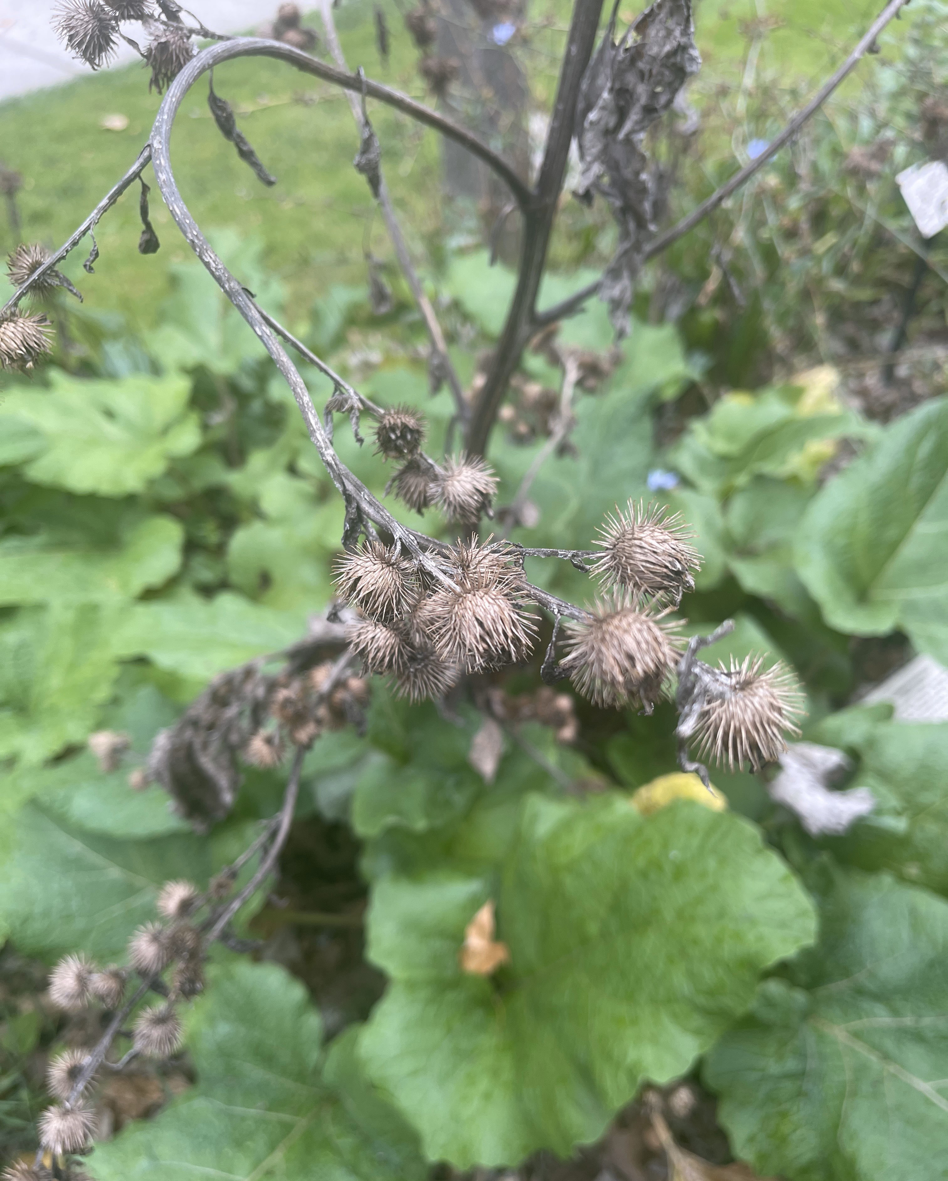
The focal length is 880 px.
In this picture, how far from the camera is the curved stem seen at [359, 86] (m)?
0.307m, roughly.
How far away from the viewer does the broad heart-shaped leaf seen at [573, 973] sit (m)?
0.402m or so.
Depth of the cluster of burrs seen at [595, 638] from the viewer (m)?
It's roughly 0.217m from the lens.
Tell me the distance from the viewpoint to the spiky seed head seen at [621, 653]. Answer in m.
The camera is 0.211m from the spiky seed head seen at [621, 653].
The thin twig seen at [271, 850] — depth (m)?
0.364m.
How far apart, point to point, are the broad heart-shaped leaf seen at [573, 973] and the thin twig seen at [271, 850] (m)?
It's about 0.150m.
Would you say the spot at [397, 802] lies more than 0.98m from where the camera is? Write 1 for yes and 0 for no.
0
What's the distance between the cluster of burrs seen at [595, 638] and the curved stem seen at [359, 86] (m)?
It comes to 0.219m.
